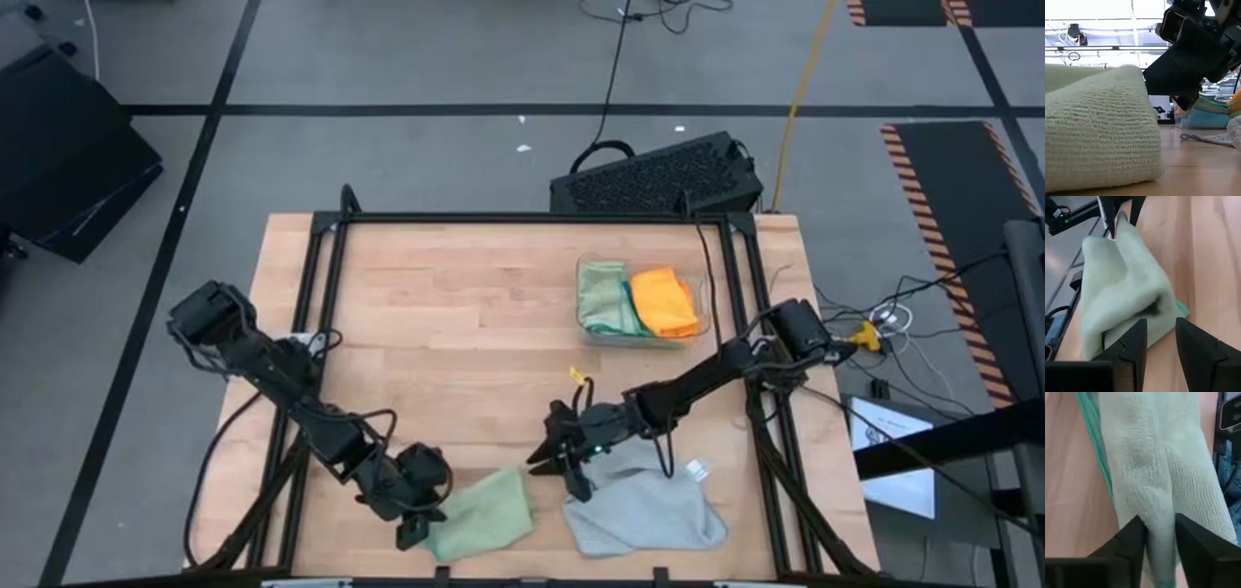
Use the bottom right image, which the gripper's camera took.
Q: Compute the lateral displacement of the towel near (x=1159, y=484) from the center of the fingertips. Use a full sentence.
A: The sideways correction needed to align the end effector with the towel near (x=1159, y=484) is 0.1 cm left.
Q: Depth to the towel near (x=1159, y=484), please. Use a full sentence.
A: The towel near (x=1159, y=484) sits 10.5 cm from the camera.
Q: In the gripper's own coordinates, how far up or down is the towel near (x=1159, y=484) from its approach axis? Use a full sentence.
A: The up/down move of the end effector in its own frame that lines it up with the towel near (x=1159, y=484) is 2.3 cm up.
